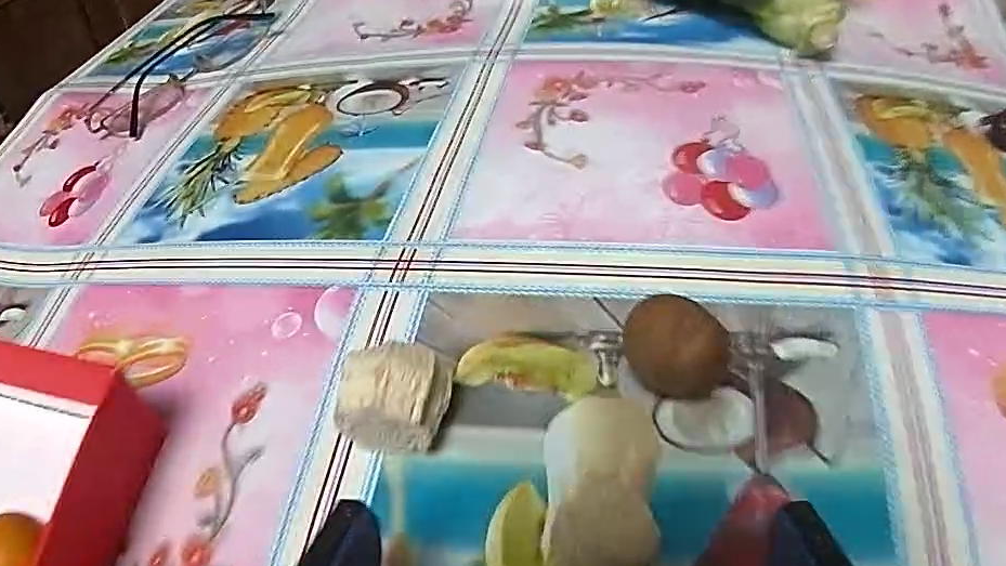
Q1. If a loop walks image rows from top to bottom, which of the pale cut chunk at (600, 500) or the pale ridged block at (394, 400) does it hit first?
A1. the pale ridged block

Q2. If motion from the round brown fruit at (676, 347)'s position to the pale ridged block at (394, 400)'s position continued one more equal step, would it end up to the right or left of the pale ridged block at (394, 400)?
A2. left

Q3. If the frame were rotated by one half-turn, where would the pale ridged block at (394, 400) sit relative to the pale cut chunk at (600, 500), left or right?
A3. right

